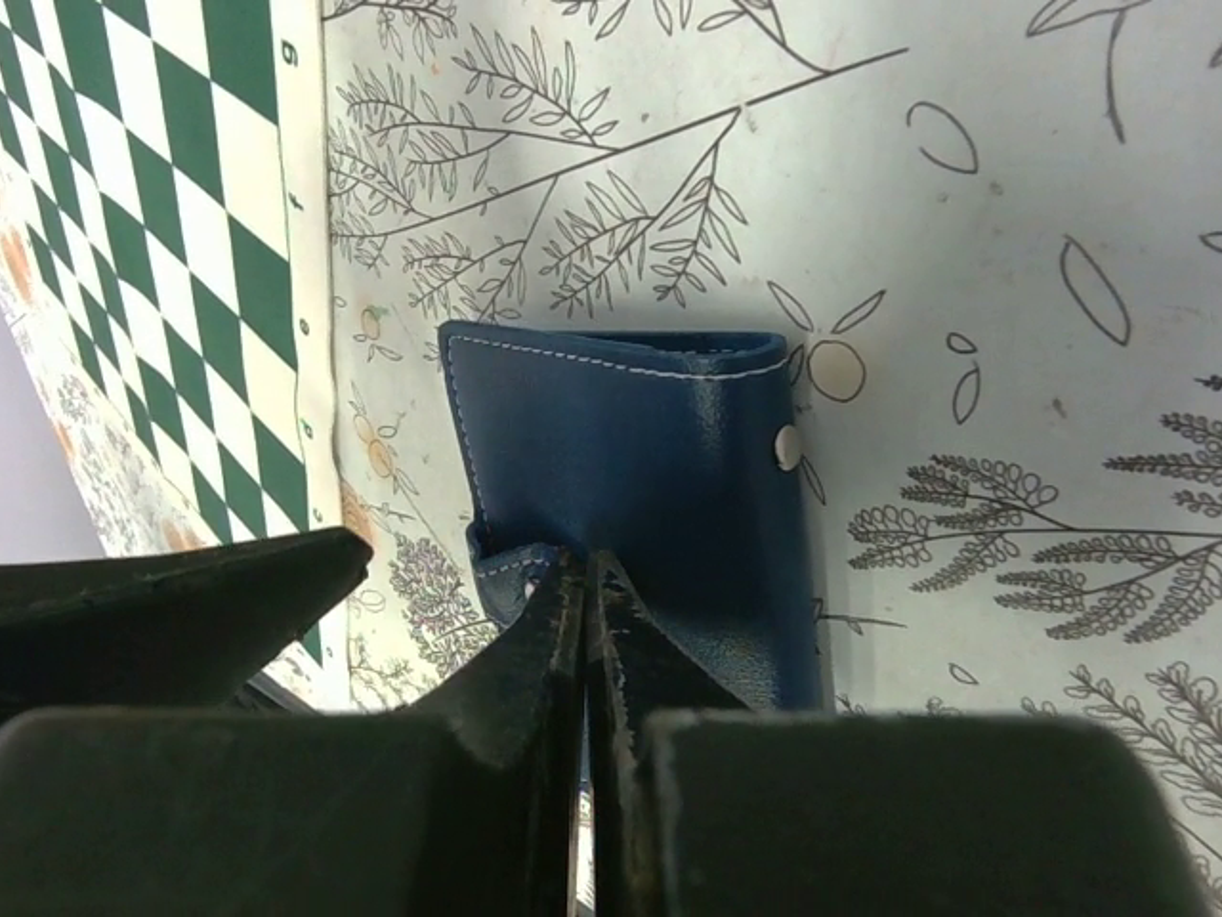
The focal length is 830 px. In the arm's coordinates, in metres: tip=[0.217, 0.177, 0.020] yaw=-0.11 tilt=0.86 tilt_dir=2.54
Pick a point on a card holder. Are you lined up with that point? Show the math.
Card holder: pixel (627, 434)
Spot straight below the gripper: (652, 531)
Gap right in the picture ≈ 0.006 m (as if seen from straight overhead; perspective puts the point's pixel left of the landing spot)
Gap up in the picture ≈ 0.029 m
Picture right, in the arm's axes = (cos(yaw), sin(yaw)) = (cos(-0.11), sin(-0.11)) = (0.994, -0.110)
Picture up, in the arm's axes = (-sin(yaw), cos(yaw)) = (0.110, 0.994)
Move = gap right · picture right + gap up · picture up = 0.006 · (0.994, -0.110) + 0.029 · (0.110, 0.994) = (0.009, 0.028) m
Target = tip + move = (0.217, 0.177) + (0.009, 0.028) = (0.226, 0.205) m
Length of the move = √(0.009² + 0.028²) = 0.029 m
Lined up (within 0.02 m)? 0.029 ≥ 0.02, so no
